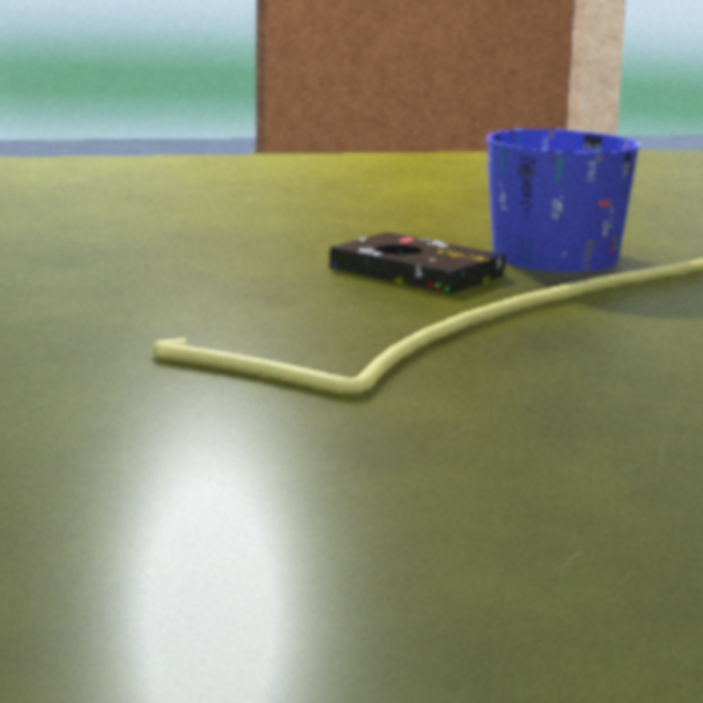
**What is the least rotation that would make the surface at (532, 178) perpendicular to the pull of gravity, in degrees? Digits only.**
85

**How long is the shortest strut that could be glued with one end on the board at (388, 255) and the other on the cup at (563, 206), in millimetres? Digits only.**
22

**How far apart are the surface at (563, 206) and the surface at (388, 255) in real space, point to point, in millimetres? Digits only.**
99

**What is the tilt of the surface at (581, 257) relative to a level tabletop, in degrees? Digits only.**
83

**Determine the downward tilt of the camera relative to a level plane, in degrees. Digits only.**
18

